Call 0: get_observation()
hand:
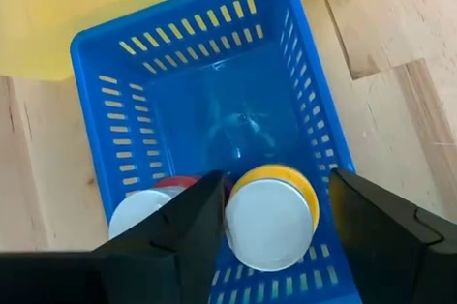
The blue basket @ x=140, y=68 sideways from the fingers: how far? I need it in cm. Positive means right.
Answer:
-7.9
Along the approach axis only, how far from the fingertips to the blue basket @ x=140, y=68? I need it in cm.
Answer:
9.5
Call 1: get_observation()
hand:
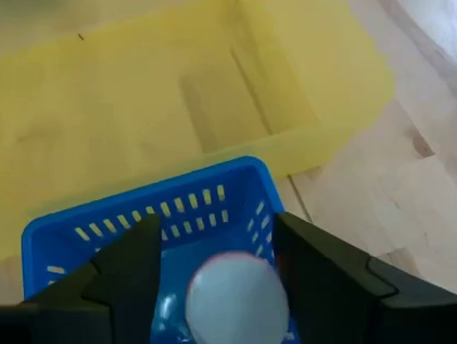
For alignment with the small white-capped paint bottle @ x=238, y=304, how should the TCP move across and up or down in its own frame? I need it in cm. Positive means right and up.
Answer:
[0.2, -0.9]
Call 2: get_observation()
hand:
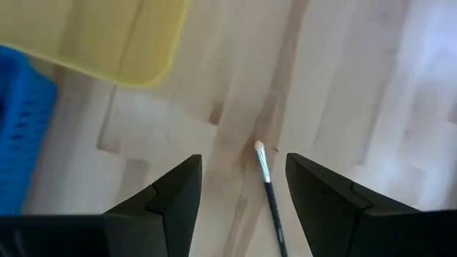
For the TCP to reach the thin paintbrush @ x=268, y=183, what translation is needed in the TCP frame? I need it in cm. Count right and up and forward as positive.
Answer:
[2.5, -6.3, 7.8]
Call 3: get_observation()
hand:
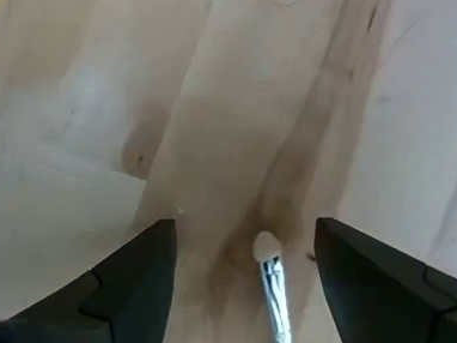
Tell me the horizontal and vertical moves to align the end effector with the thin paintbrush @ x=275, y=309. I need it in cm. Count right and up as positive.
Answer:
[0.7, -2.2]
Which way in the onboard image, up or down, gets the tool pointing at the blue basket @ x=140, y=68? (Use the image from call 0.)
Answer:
up
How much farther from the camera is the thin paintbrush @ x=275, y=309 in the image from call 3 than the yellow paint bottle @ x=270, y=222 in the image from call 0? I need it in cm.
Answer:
2.1
